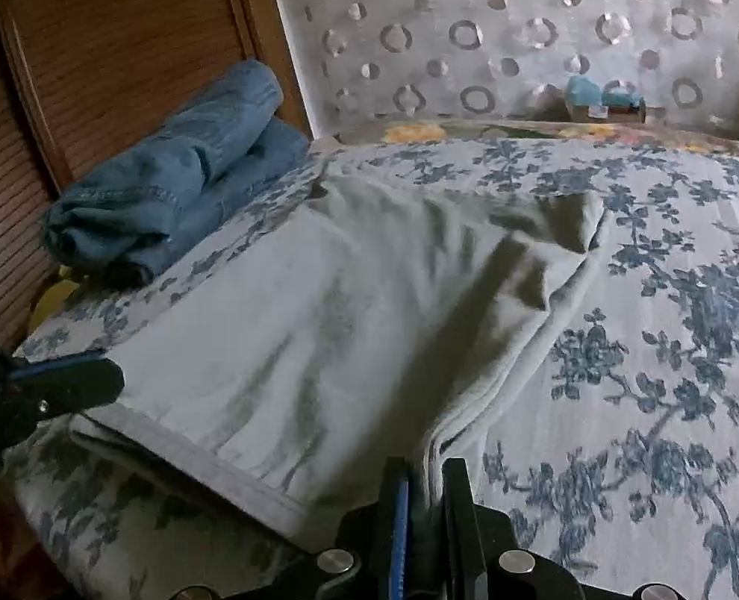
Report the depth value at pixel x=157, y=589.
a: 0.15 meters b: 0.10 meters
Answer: a
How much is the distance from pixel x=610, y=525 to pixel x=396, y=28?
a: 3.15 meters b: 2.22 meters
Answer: b
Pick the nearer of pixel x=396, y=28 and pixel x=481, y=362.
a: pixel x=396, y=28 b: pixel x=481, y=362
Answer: b
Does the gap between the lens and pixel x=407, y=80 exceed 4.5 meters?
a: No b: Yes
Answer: a
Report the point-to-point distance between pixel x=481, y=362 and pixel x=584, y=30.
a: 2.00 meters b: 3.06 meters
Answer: a
